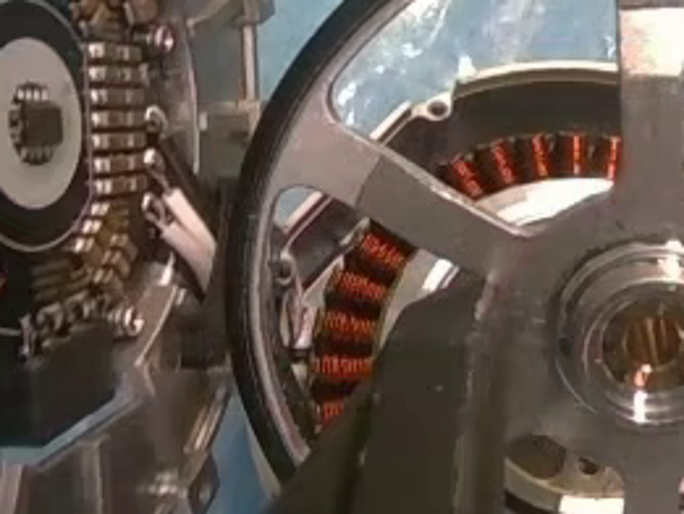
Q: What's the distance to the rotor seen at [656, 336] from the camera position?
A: That's 3.5 inches.
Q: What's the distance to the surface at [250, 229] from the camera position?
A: That's 4.2 inches.
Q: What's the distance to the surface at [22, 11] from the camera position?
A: That's 4.1 inches.
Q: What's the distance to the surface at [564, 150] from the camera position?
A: That's 6.0 inches.
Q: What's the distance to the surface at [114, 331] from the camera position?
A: That's 4.6 inches.
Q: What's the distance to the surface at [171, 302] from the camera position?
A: That's 4.8 inches.
